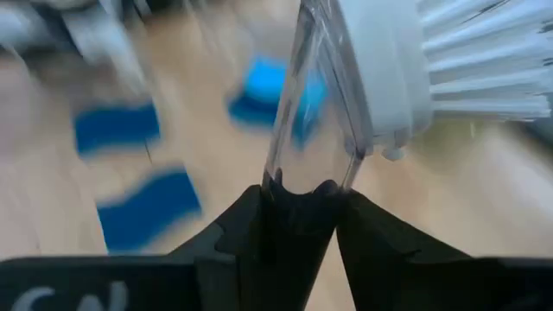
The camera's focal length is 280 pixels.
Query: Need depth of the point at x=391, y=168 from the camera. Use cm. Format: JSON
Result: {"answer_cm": 36.8}
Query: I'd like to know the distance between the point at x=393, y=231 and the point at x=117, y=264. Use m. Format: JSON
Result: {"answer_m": 0.059}
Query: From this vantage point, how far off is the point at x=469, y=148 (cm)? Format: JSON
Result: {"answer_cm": 38.9}
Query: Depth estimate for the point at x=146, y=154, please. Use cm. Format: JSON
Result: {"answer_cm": 36.0}
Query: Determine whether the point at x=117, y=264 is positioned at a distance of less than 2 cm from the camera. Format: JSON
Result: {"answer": false}
